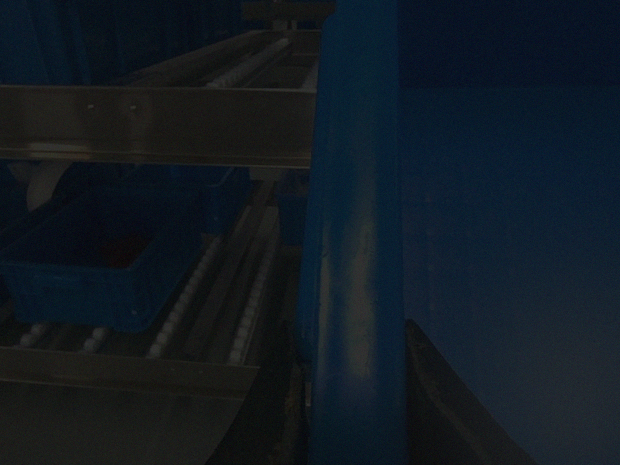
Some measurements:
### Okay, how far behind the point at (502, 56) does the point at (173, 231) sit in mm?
862 millimeters, approximately.

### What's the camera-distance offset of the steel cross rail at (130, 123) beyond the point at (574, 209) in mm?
That's about 291 millimeters.

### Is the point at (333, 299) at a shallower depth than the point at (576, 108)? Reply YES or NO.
YES.

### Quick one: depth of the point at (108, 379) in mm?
It's about 904 millimeters away.

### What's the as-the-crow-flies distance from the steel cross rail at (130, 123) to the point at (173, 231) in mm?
Straight line: 621 millimeters.

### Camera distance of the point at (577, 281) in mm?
Depth: 240 millimeters.

